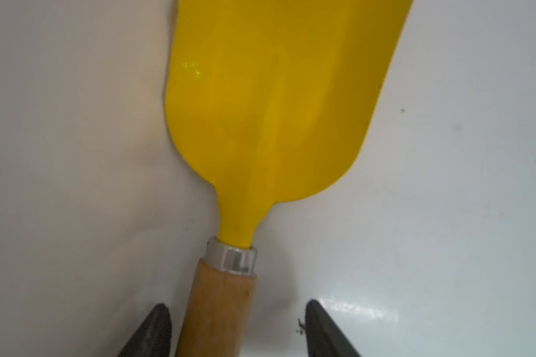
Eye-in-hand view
If fog creeps into the image from the bottom edge, which of the yellow shovel or the metal ferrule is swallowed first?
A) the metal ferrule B) the yellow shovel

A

With a dark bar growing down from the image's top, would the yellow shovel stay uncovered longer than the metal ferrule?
A) yes B) no

B

